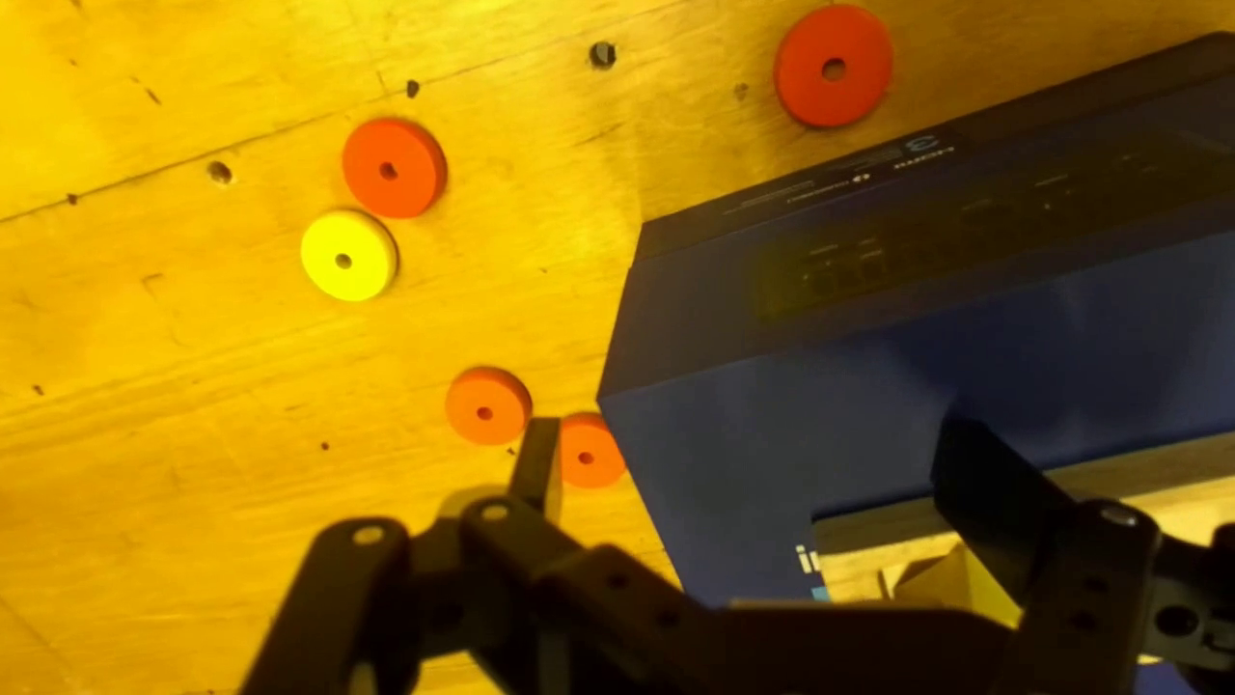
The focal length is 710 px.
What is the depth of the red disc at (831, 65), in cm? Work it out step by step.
True size: about 3.7 cm
Edges: (776, 65), (891, 65)
Apparent size = 891 - 776 = 115 px
Distance = focal length * true size / apparent size = 710 * 3.7 / 115 = 22.8 cm
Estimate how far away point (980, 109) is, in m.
0.237
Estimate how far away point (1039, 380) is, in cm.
15.0
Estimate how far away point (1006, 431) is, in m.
0.157
